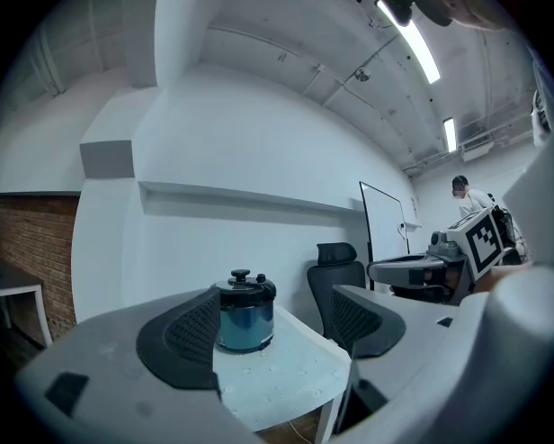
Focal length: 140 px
sensor-to-surface at (236,288) distance:
16.6in
distance camera to the cooker @ (245,319):
14.3in
nearer item, the surface at (169,124) vs the surface at (245,328):
the surface at (245,328)
camera-to-surface at (174,290) distance:
24.5in
